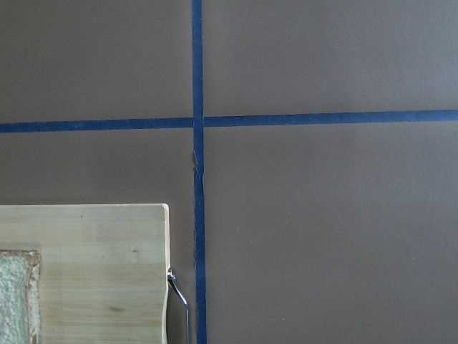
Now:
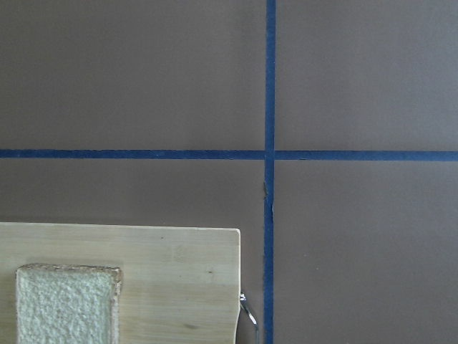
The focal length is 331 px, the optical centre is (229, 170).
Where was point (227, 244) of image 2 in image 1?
[151, 220]
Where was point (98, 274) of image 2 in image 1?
[11, 259]
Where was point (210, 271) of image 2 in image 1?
[135, 250]
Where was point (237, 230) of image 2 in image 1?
[164, 205]
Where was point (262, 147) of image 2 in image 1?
[191, 114]
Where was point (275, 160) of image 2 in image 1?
[205, 128]
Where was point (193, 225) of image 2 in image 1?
[118, 201]
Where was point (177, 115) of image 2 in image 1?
[96, 81]
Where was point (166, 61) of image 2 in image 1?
[81, 21]
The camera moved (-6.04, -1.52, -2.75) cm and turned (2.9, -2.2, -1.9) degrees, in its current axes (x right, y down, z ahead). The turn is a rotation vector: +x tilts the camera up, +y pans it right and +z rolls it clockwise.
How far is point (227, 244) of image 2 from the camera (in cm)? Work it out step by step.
Match in image 1: (151, 220)
Lens distortion: small
With the camera's turn undone = (151, 220) rotated by (-2.9, 2.2, 1.9) degrees = (162, 234)
Disparity in x = 162 − 227 = -65 px
Pixels from centre = 162 − 229 = -67 px
Depth = (focal length × move right − pixels from centre × move ahead) ÷ disparity = (331 × (-6.04) − (-67) × (-2.75)) ÷ (-65) = (-1999.24 − 184.25) ÷ (-65) = -2183.49 ÷ (-65) = 33.6 cm
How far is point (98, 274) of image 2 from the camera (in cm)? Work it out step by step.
Match in image 1: (11, 259)
Lens distortion: small
With the camera's turn undone = (11, 259) rotated by (-2.9, 2.2, 1.9) degrees = (23, 268)
Disparity in x = 23 − 98 = -75 px
Pixels from centre = 23 − 229 = -206 px
Depth = (focal length × move right − pixels from centre × move ahead) ÷ disparity = (331 × (-6.04) − (-206) × (-2.75)) ÷ (-75) = (-1999.24 − 566.5) ÷ (-75) = -2565.74 ÷ (-75) = 34.2 cm
